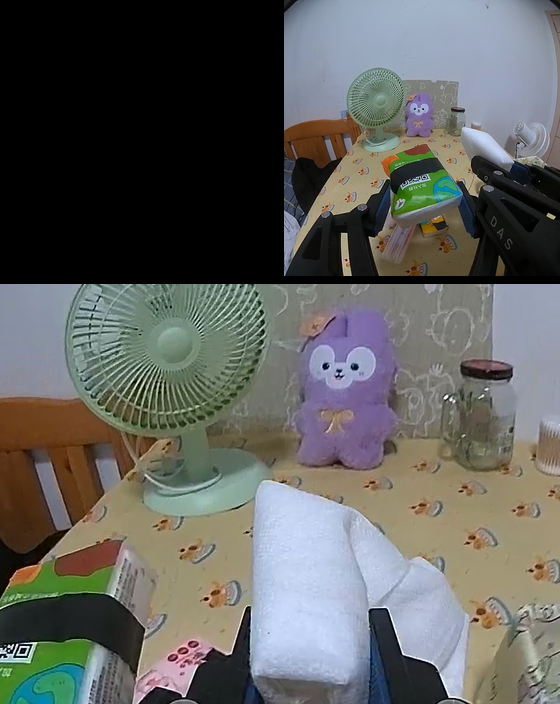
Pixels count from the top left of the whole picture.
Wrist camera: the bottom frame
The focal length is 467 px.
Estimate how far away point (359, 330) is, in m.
0.616
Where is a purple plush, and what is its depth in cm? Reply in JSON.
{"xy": [345, 401], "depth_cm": 60.4}
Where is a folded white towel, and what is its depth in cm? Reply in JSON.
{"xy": [319, 590], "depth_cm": 10.2}
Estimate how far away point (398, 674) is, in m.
0.091
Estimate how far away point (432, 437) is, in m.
0.721
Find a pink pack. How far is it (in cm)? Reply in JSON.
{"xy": [175, 661], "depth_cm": 33.1}
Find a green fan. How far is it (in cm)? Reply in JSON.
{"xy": [175, 371], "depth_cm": 43.1}
